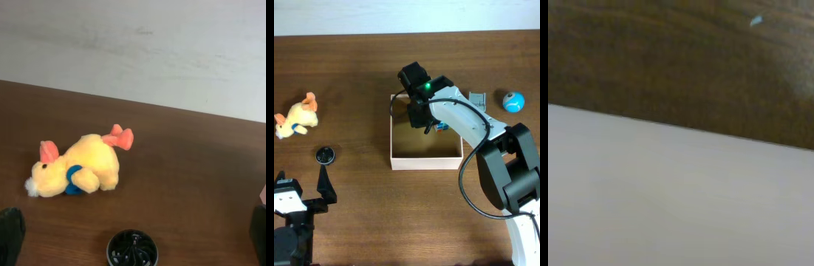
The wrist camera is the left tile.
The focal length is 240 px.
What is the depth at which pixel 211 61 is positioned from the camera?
0.55 meters

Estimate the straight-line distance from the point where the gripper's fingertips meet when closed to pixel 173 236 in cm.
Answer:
21.7

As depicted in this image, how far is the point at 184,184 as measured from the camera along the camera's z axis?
1.209 ft

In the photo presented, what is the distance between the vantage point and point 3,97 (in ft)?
1.78

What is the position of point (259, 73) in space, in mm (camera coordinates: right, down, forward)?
(296, -140, 553)

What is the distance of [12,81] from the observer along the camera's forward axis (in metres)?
0.63

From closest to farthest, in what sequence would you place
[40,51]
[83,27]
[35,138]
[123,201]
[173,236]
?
[173,236] < [123,201] < [35,138] < [83,27] < [40,51]

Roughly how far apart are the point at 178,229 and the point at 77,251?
0.12 metres

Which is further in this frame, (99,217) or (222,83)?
(222,83)

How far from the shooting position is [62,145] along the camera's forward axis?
414 millimetres

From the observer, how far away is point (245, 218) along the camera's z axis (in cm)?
32.5

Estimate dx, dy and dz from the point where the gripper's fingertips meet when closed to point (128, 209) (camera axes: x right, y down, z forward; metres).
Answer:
(-0.007, 0.066, 0.218)

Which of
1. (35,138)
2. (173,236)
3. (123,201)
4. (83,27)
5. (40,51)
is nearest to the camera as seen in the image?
(173,236)

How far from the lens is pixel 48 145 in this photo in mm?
329

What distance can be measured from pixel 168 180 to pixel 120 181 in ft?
0.25

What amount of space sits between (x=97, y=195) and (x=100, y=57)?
1.183 feet

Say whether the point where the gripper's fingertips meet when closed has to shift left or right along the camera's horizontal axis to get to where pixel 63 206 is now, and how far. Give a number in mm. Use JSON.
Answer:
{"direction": "left", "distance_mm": 89}

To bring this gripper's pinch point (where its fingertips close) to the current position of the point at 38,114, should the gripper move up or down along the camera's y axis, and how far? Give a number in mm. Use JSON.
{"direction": "up", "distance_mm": 73}

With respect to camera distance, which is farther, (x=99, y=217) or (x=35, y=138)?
(x=35, y=138)

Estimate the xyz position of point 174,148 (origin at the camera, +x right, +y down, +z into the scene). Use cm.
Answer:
(8.0, 2.9, 45.5)

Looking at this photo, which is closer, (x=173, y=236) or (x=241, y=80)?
(x=173, y=236)

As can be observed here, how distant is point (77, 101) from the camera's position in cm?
57.4

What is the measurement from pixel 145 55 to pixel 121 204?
0.37m

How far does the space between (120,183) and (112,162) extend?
0.05 meters

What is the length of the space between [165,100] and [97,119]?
191mm

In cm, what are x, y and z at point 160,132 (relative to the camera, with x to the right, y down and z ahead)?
(5.8, -0.2, 50.2)

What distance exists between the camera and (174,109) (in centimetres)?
61.0
